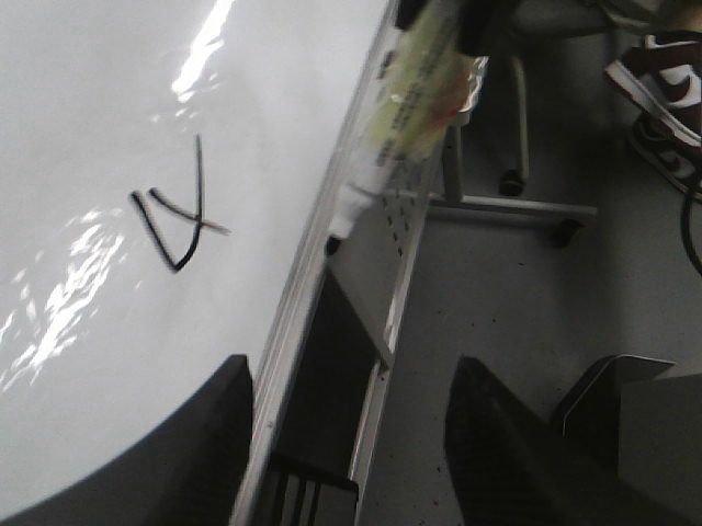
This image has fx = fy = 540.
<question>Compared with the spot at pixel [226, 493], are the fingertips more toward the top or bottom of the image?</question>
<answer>Top.</answer>
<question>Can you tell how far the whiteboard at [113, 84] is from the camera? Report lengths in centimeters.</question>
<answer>About 26.6 cm.</answer>
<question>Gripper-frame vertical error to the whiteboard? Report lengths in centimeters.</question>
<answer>5.0 cm up.</answer>
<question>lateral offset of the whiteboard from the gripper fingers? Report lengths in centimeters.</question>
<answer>11.3 cm left.</answer>
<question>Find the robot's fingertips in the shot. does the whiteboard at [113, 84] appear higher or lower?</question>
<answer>Higher.</answer>
